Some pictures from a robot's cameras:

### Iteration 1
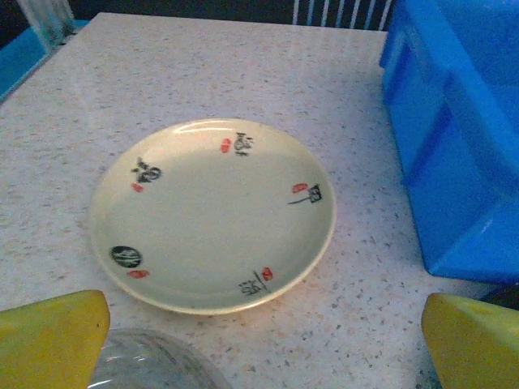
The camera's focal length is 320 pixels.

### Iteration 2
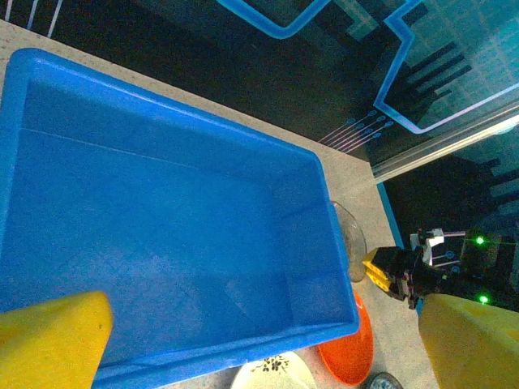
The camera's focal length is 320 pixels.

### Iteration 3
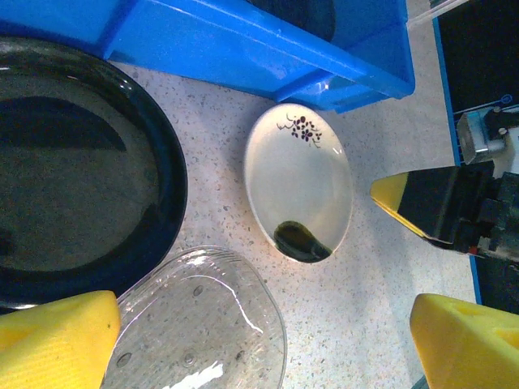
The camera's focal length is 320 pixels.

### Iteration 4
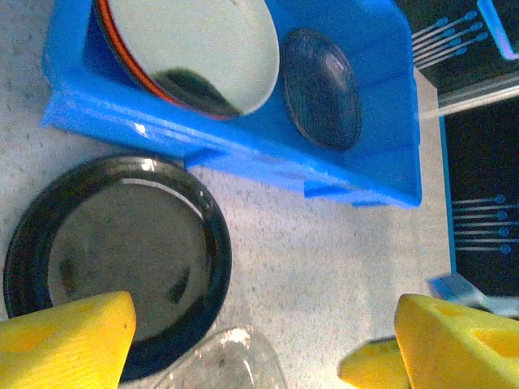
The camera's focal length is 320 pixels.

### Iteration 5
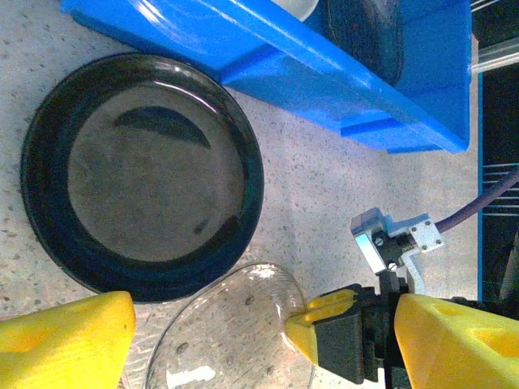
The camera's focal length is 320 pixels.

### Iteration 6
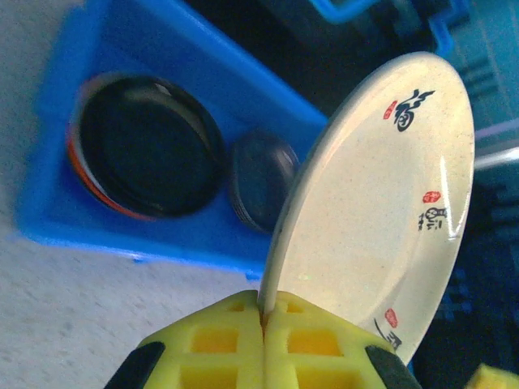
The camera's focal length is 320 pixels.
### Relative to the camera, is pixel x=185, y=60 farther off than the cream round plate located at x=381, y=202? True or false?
True

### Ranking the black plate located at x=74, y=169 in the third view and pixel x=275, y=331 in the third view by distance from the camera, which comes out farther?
Pixel x=275, y=331 in the third view

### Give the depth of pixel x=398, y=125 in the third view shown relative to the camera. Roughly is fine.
About 19 inches

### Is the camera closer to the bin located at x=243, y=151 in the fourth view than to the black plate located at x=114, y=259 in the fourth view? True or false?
True

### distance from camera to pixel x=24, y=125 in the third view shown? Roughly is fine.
About 7 inches

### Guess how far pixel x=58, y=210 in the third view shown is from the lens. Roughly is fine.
About 7 inches

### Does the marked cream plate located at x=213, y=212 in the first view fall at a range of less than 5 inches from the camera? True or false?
False

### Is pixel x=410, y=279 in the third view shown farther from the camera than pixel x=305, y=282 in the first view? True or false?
True

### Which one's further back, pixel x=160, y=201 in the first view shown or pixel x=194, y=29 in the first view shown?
Pixel x=194, y=29 in the first view shown

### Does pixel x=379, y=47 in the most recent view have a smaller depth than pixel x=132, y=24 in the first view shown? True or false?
False

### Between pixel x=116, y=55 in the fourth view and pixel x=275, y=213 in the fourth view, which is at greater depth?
Pixel x=275, y=213 in the fourth view

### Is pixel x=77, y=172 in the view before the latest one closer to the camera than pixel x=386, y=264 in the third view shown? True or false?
True

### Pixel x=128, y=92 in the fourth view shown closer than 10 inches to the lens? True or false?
True

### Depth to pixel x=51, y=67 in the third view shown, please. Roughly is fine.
About 7 inches

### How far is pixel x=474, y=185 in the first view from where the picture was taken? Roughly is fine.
About 5 inches

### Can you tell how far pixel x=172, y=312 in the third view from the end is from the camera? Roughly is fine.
About 9 inches

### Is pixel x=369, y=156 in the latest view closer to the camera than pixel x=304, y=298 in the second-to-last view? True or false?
True

